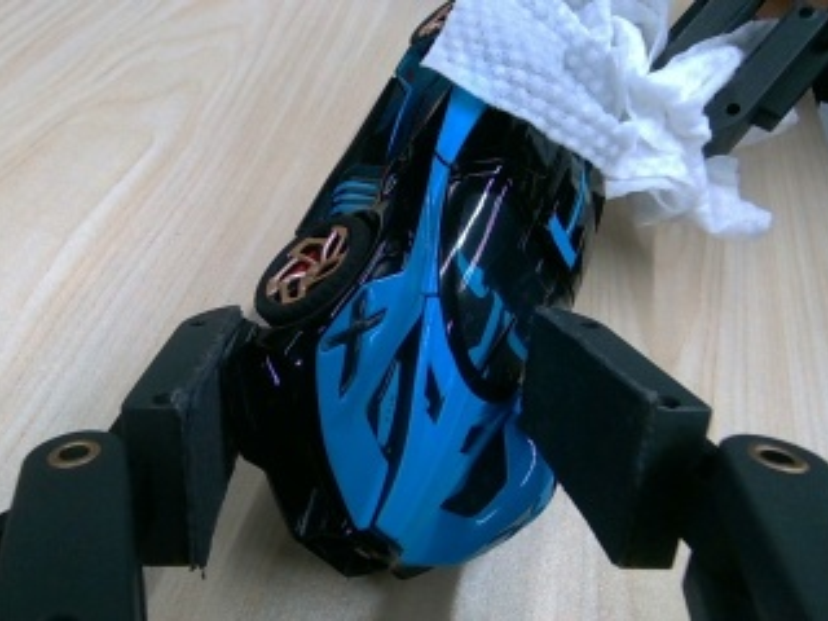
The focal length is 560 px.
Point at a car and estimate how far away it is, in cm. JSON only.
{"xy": [438, 247], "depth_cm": 8.4}
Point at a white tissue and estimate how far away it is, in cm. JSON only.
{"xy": [552, 58], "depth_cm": 9.8}
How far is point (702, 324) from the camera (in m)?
0.161
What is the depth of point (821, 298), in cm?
17.4
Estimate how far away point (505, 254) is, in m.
0.089
